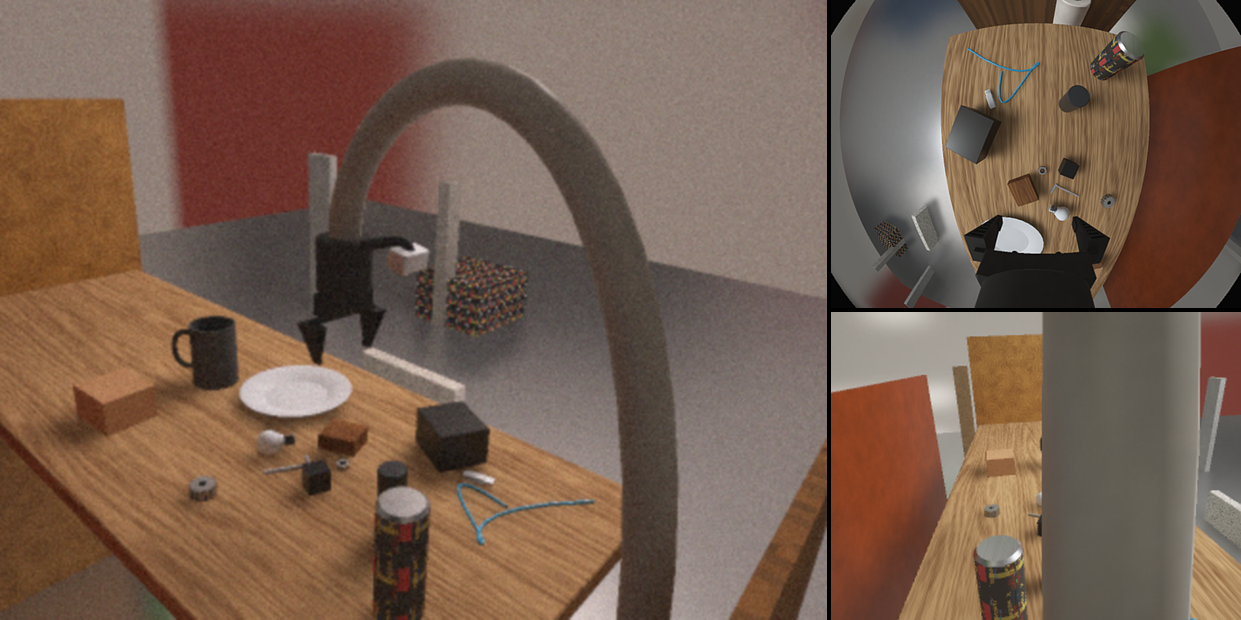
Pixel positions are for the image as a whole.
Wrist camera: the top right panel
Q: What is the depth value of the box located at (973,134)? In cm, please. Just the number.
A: 24.5
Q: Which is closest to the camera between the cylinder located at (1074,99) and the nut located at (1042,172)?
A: cylinder
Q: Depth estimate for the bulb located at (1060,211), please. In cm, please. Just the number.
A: 30.6
